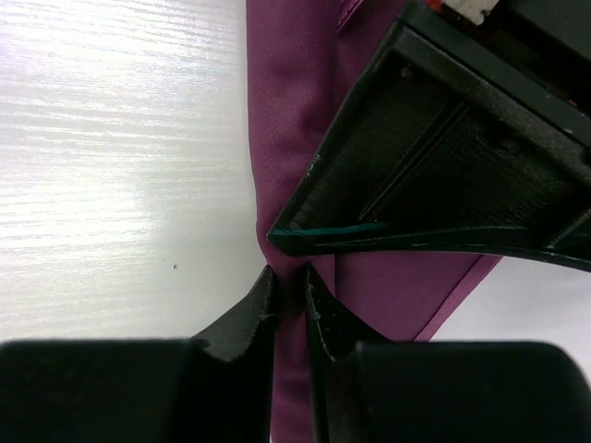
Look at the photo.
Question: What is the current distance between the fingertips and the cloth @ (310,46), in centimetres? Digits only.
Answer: 8.8

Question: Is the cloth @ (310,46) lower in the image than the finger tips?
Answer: no

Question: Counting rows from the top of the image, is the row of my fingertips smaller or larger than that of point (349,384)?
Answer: smaller

